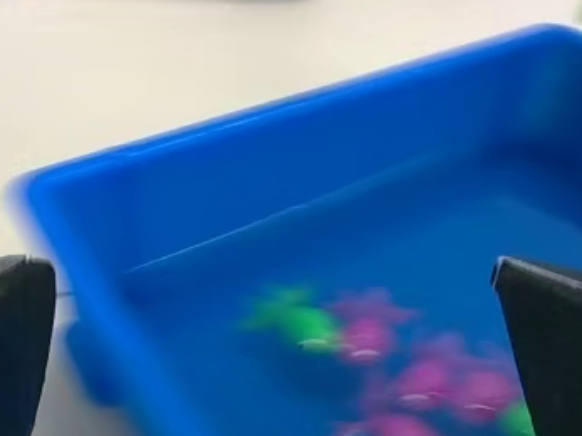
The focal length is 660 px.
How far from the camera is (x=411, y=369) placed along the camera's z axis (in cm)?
24.5

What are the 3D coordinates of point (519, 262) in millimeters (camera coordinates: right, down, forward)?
(33, 7, 99)

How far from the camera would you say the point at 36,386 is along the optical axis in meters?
0.088

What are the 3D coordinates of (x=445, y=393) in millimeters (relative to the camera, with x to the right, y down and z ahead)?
(55, 62, 236)

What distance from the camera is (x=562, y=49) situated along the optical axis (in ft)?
1.234

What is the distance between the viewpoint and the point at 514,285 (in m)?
0.099

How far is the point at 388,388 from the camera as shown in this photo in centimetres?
23.7

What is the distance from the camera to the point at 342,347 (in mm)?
252

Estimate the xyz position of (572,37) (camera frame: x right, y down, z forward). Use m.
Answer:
(0.150, -0.096, 0.374)

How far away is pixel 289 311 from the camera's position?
26.6 cm

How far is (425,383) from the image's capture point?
0.240 metres

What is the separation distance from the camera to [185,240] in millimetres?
290
